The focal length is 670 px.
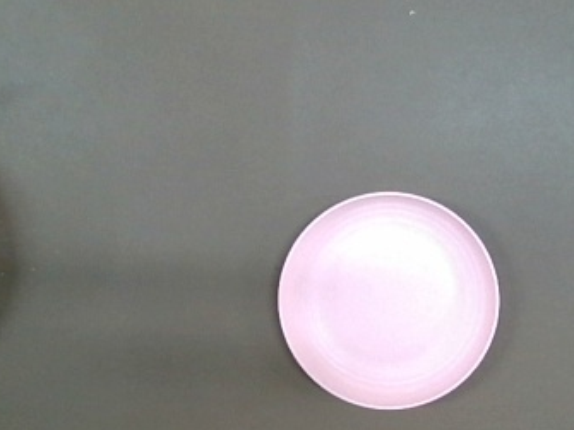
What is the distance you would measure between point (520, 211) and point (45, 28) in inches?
18.16

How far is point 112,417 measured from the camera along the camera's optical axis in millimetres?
656

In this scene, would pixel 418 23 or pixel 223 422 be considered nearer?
pixel 418 23

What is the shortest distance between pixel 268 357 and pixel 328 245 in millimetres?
122

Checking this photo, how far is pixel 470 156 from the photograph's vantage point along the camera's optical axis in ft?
1.904

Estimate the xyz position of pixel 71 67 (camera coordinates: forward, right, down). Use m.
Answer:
(0.642, -0.194, -0.133)

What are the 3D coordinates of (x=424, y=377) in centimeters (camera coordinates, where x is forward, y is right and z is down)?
(58.9, 12.5, 14.9)

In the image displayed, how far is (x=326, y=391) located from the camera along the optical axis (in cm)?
61.6

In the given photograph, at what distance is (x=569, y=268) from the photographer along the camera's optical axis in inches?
22.41

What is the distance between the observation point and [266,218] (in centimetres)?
61.7

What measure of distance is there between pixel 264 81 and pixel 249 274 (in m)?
0.177

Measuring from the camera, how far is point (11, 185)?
65.9 cm

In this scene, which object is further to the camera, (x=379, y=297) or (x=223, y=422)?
(x=223, y=422)

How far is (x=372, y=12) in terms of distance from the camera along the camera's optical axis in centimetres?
58.9

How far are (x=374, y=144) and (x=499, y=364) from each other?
231mm

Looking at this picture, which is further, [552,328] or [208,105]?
[208,105]

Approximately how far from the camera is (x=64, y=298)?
0.657 metres
